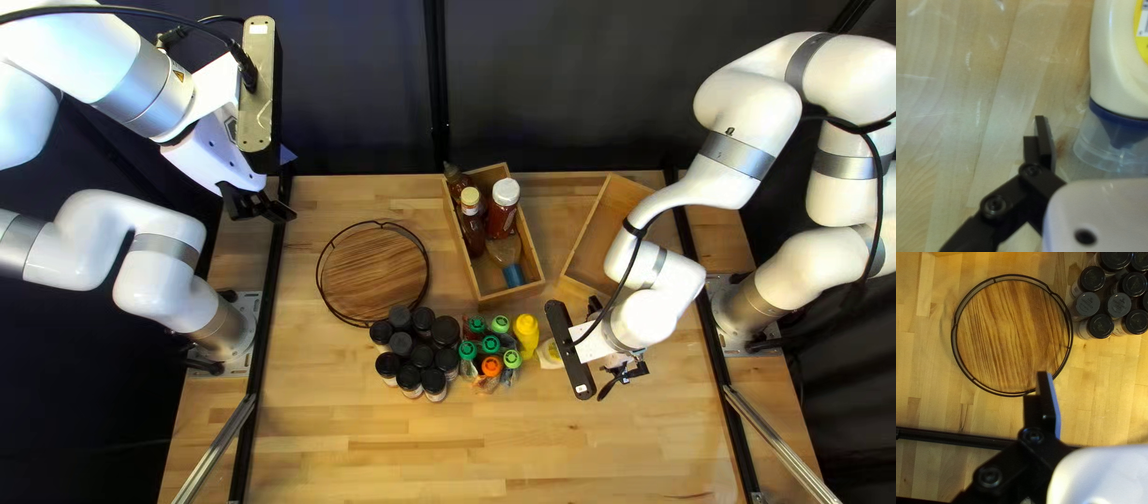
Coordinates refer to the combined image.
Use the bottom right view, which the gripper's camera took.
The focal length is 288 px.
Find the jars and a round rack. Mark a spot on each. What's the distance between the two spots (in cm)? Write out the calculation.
Jars: at (1133, 283), depth ~ 49.5 cm
Round rack: at (1008, 337), depth ~ 58.6 cm
Gap across the image ~ 23.2 cm
Depth gap = 58.6 - 49.5 = 9.1 cm
Distance = sqrt(gap across the image**2 + depth gap**2) = sqrt(23.2**2 + 9.1**2) = 24.9 cm
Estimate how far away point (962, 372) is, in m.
0.617
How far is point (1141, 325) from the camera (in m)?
0.498
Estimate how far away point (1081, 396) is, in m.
0.615
